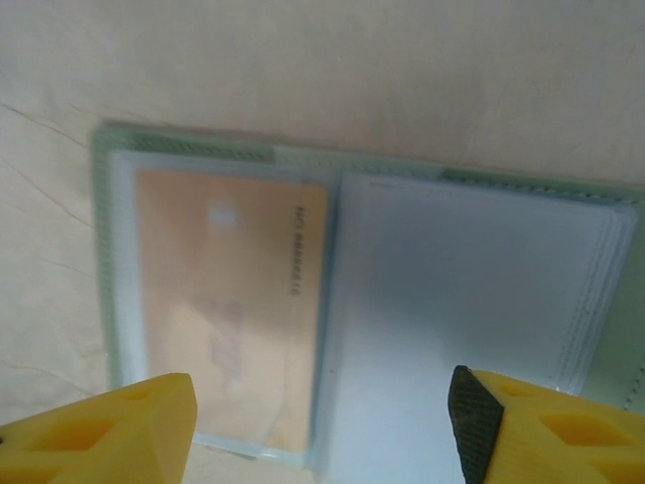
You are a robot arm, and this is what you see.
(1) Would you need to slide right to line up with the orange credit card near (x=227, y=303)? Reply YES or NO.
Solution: NO.
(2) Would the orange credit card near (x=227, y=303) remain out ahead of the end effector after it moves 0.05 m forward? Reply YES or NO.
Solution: NO.
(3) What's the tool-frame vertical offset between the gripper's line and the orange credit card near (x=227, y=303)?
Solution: Up by 0.004 m.
